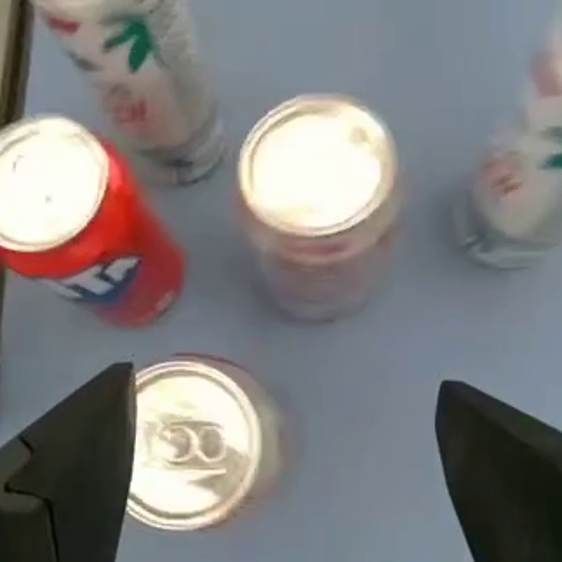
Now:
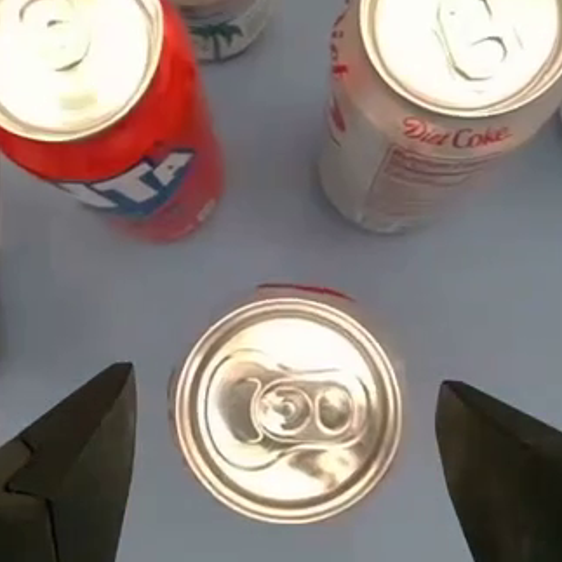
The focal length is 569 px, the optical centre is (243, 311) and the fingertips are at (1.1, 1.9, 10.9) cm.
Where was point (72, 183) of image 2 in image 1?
[45, 280]
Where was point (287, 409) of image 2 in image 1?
[178, 443]
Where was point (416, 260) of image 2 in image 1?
[337, 342]
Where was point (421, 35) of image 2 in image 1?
[282, 180]
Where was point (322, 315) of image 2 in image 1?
[207, 374]
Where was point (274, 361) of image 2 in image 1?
[170, 407]
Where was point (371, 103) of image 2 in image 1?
[253, 225]
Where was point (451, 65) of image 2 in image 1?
[302, 199]
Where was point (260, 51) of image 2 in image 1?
[217, 175]
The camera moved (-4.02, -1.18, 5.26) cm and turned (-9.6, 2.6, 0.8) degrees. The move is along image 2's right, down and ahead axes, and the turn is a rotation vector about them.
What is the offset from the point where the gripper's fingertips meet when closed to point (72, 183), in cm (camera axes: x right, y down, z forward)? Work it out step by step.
In image 1: (45, 280)
Lens distortion: small
With the camera's turn undone = (45, 280) rotated by (9.6, -2.6, -0.8) degrees = (9, 184)
Parallax in x = 9 − 72 = -63 px
Pixels from centre = 9 − 243 = -234 px
Depth = (focal length × move right − pixels from centre × move ahead) / parallax = (569 × (-4.02) − (-234) × 5.26) / (-63) = (-2287.38 − (-1230.84)) / (-63) = -1056.54 / (-63) = 16.8 cm
Right of the camera = (x − centre x) × depth / focal length = (72 − 243) × 16.8 / 569 = -5.0 cm
Down from the camera = (y − centre y) × depth / focal length = (183 − 311) × 16.8 / 569 = -3.8 cm
Offset = (right, down, depth) − fingertips = (-5.0, -3.8, 16.8) − (1.1, 1.9, 10.9) = (-6.1, -5.7, 5.9) cm
If I closed now, would that point be between the fingertips? no
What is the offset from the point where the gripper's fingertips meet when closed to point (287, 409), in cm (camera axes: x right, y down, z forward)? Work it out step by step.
In image 1: (178, 443)
Lens distortion: small
With the camera's turn undone = (178, 443) rotated by (9.6, -2.6, -0.8) degrees = (155, 347)
Parallax in x = 155 − 287 = -132 px
Pixels from centre = 155 − 243 = -88 px
Depth = (focal length × move right − pixels from centre × move ahead) / parallax = (569 × (-4.02) − (-88) × 5.26) / (-132) = (-2287.38 − (-462.88)) / (-132) = -1824.5 / (-132) = 13.8 cm
Right of the camera = (x − centre x) × depth / focal length = (287 − 243) × 13.8 / 569 = 1.1 cm
Down from the camera = (y − centre y) × depth / focal length = (409 − 311) × 13.8 / 569 = 2.4 cm
Offset = (right, down, depth) − fingertips = (1.1, 2.4, 13.8) − (1.1, 1.9, 10.9) = (0.0, 0.5, 2.9) cm
If I closed now, would that point be between the fingertips? no
